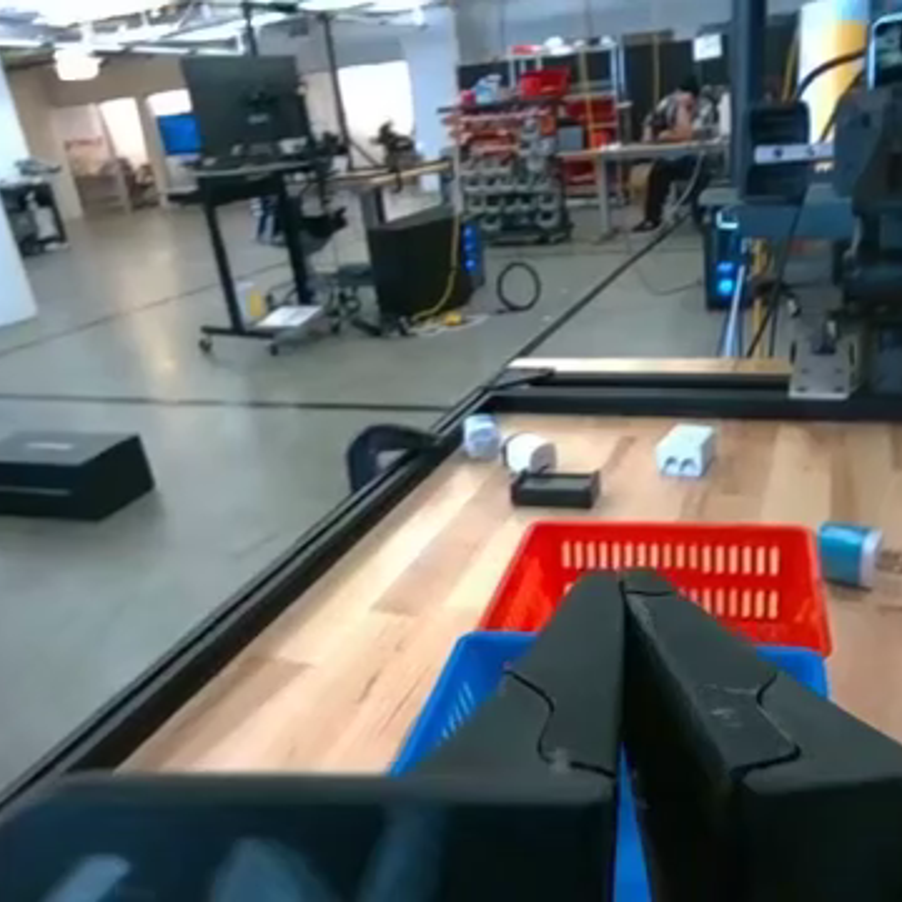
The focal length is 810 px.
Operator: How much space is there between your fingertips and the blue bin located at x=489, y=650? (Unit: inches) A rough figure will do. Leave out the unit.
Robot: 10
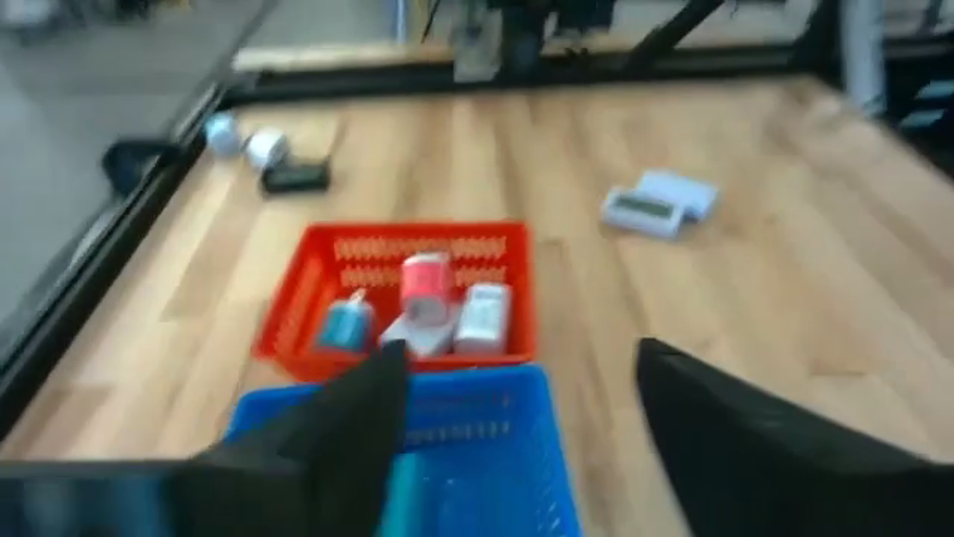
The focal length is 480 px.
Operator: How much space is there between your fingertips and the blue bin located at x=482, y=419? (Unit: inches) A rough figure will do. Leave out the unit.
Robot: 6
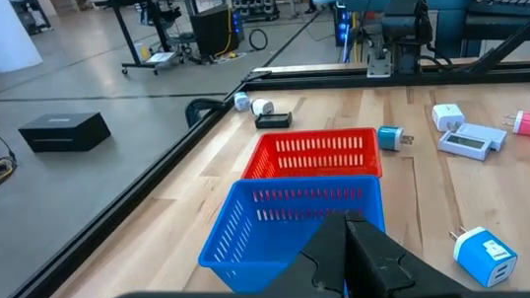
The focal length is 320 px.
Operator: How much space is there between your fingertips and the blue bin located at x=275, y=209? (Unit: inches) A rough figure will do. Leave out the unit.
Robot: 10
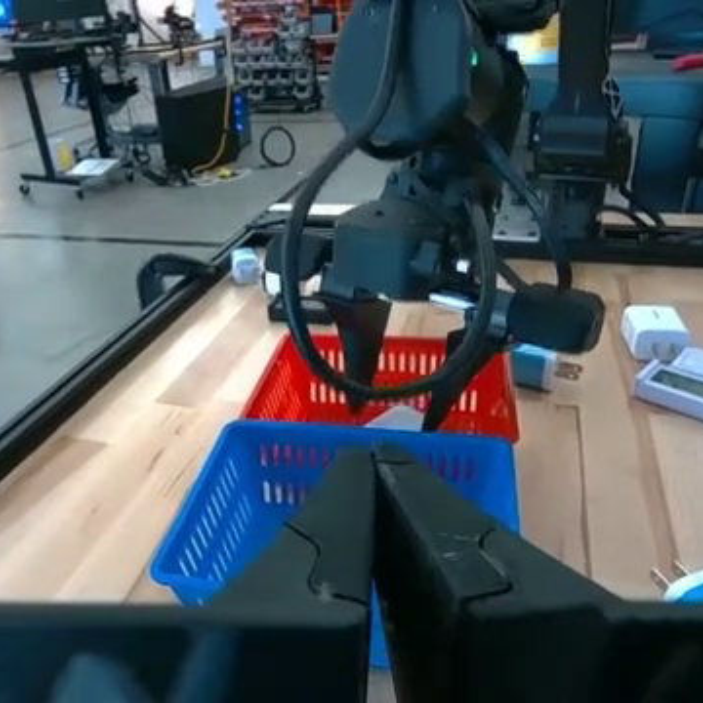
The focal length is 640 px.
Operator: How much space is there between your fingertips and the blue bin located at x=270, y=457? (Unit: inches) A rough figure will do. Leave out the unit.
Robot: 10
